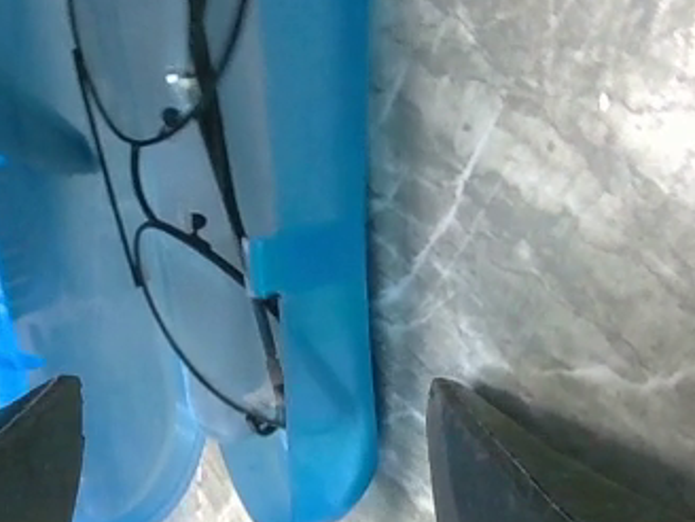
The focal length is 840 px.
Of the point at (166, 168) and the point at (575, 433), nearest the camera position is the point at (575, 433).
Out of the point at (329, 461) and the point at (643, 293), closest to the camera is the point at (643, 293).
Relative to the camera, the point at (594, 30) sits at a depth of 4 inches.
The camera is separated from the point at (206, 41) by 6 inches.
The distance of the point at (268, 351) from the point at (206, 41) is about 2 inches.
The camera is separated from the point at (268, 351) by 6 inches.
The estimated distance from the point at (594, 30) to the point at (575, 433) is 2 inches.
